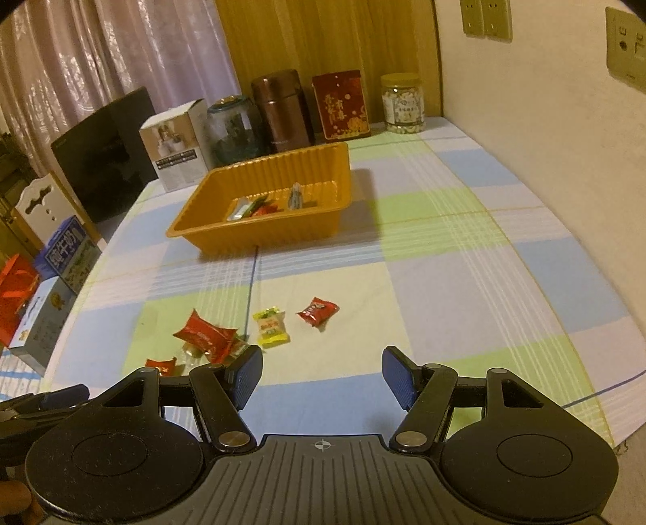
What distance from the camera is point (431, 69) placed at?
0.601 metres

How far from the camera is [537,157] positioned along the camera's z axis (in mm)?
378

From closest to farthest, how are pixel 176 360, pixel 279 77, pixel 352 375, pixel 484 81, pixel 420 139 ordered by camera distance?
pixel 352 375 → pixel 176 360 → pixel 484 81 → pixel 279 77 → pixel 420 139

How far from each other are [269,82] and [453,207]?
45.7 cm

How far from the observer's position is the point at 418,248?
37.3 centimetres

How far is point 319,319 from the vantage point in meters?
0.317

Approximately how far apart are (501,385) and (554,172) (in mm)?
452

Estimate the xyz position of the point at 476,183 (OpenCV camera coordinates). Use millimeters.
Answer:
(262, -165, 453)

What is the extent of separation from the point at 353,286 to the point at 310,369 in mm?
113

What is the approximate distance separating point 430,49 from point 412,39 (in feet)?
0.172

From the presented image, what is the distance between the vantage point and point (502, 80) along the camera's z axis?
38.7 cm

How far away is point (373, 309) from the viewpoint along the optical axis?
1.060 feet

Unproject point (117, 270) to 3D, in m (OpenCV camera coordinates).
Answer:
(-0.394, -0.018, 0.477)

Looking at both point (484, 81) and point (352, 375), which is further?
point (484, 81)

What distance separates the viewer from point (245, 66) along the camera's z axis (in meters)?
0.574

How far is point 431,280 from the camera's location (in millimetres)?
334

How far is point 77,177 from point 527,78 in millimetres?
1274

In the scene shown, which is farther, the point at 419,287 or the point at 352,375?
the point at 419,287

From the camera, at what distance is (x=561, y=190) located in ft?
1.125

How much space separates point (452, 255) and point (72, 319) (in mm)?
635

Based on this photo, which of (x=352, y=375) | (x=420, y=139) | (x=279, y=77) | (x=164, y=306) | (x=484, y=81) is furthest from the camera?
(x=420, y=139)

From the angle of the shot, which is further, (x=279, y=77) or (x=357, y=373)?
(x=279, y=77)

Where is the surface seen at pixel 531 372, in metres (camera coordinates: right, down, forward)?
(0.199, 0.089, 0.229)
